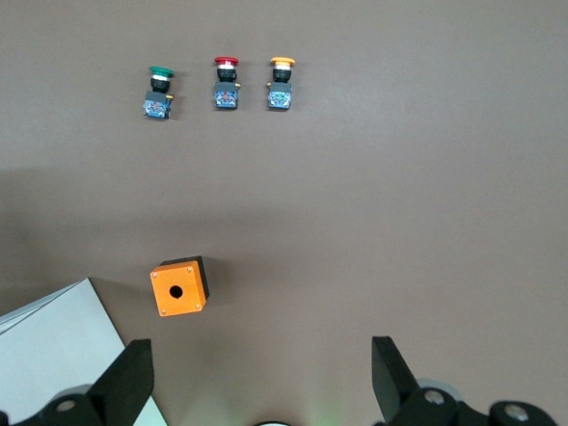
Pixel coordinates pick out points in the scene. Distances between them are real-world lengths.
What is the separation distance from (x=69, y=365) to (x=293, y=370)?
37.3cm

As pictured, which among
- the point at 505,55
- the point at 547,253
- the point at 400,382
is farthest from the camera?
the point at 547,253

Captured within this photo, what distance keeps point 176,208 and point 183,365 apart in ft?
0.984

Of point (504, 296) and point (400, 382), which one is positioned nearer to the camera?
point (400, 382)

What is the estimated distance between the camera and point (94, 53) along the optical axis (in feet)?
1.998

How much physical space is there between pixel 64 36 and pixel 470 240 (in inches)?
30.21

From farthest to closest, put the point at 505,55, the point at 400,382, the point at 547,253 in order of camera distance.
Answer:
1. the point at 547,253
2. the point at 505,55
3. the point at 400,382

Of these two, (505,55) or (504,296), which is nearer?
(505,55)

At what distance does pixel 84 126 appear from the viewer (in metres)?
0.630

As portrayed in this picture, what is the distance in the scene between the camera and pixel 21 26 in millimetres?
604

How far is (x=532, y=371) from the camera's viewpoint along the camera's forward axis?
0.690 meters

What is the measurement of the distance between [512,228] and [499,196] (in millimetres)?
65

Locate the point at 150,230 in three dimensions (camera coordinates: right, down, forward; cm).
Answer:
(-23.5, 3.1, 65.9)

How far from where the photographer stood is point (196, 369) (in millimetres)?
704

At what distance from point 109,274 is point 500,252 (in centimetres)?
70.0

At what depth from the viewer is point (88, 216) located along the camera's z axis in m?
0.657

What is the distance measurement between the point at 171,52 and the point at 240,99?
136 millimetres

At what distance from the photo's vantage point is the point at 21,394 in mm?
446

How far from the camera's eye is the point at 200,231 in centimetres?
65.8

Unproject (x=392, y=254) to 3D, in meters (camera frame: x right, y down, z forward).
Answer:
(0.190, 0.074, 0.658)

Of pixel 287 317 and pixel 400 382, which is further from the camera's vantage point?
pixel 287 317

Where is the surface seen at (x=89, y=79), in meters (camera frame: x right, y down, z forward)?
(-0.325, -0.223, 0.617)

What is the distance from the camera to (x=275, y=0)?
0.589m
